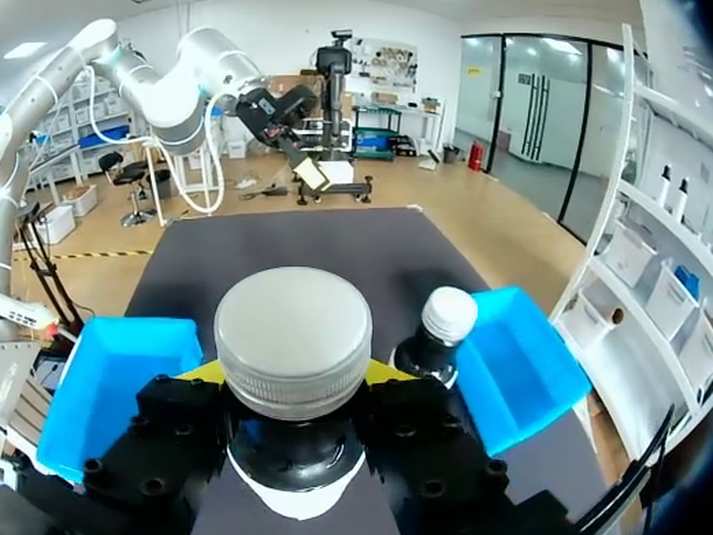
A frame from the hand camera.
Operator: What is the depth value of the spot at <364, 8> in m? Round it.
Robot: 3.0
Operator: How far is the spot at <353, 197> from me, looking through this camera in m? Round it.
Robot: 2.7
Operator: Distance from camera: which is greater, the spot at <344, 71> or the spot at <450, 127>?
Robot: spot at <450, 127>
Operator: How far does the spot at <353, 197> sit from the spot at <490, 238> in m? Round it.
Robot: 1.3
Operator: What's the distance from my viewpoint to the spot at <490, 238> in m? Round it.
Robot: 2.4
Operator: Is the spot at <474, 246> more than 1.1 metres from where the picture was taken?
Robot: Yes
Operator: In this picture, how far from the camera is the spot at <490, 189> in m? Round it.
Robot: 3.4
Operator: Can you estimate how far the spot at <344, 71> is from the spot at <364, 8> in m? Round it.
Robot: 2.3
